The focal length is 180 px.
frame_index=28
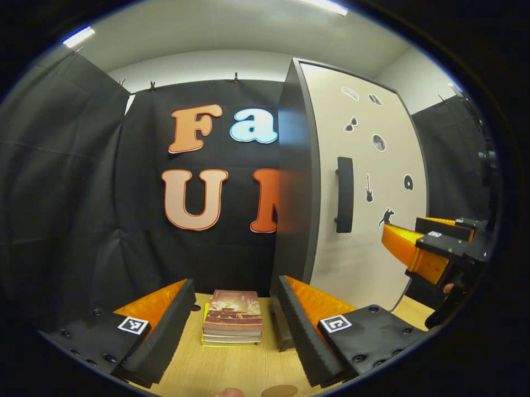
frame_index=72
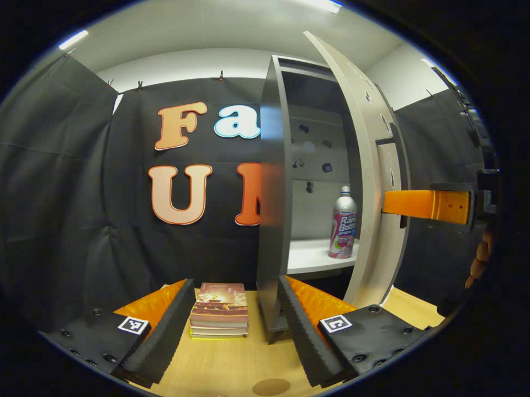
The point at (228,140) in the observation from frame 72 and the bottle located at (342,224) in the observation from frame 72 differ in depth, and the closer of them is the bottle located at (342,224) in the observation from frame 72.
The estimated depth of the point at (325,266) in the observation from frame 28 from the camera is 322 mm.
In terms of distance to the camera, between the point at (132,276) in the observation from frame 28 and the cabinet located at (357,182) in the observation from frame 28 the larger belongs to the point at (132,276) in the observation from frame 28.
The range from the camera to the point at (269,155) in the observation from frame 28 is 796 mm.
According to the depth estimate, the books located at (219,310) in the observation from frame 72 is 417 mm from the camera.
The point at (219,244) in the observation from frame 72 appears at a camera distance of 738 mm.
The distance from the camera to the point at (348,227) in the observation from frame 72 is 402 mm.
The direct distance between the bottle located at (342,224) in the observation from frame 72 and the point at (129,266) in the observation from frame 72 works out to 965 mm.
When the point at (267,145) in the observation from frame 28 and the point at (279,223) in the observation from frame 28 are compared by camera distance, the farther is the point at (267,145) in the observation from frame 28.
